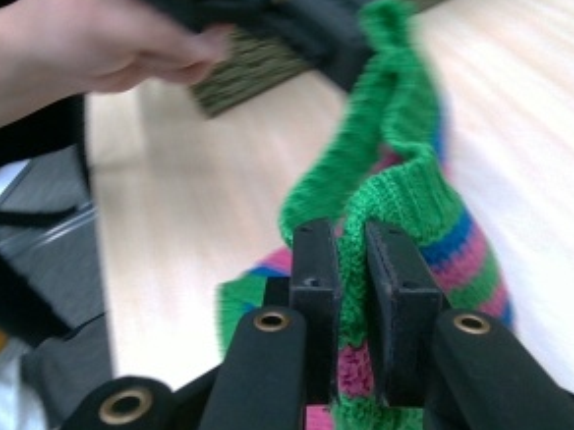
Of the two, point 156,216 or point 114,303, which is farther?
point 156,216

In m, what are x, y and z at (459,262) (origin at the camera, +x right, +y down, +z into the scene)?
(0.051, 0.014, 0.124)

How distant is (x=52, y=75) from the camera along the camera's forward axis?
22.7 cm

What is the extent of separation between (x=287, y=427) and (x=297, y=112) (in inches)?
11.56

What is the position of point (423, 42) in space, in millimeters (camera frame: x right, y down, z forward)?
(105, -132, 324)

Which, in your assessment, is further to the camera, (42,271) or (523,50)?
(42,271)

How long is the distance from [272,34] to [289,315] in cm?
10.8

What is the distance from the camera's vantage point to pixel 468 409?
54 millimetres

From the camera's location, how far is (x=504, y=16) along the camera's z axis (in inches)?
12.20

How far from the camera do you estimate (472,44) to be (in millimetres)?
305

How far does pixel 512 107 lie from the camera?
0.262 metres

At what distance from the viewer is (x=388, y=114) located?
0.131 m

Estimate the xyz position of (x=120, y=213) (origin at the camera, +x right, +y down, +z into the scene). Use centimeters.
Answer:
(-12.4, -0.1, 32.3)

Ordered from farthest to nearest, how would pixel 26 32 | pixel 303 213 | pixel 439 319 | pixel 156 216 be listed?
pixel 156 216 → pixel 26 32 → pixel 303 213 → pixel 439 319

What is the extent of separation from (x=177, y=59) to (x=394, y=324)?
167mm

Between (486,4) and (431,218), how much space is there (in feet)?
0.932

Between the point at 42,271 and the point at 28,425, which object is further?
the point at 42,271

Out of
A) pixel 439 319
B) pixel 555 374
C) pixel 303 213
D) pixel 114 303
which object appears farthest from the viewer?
pixel 114 303

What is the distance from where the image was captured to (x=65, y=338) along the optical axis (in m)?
0.400

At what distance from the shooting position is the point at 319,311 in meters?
0.075

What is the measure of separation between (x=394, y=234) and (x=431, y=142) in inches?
2.18

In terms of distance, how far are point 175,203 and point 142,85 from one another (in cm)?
17.1

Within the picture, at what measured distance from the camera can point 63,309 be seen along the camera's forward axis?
121.0 cm
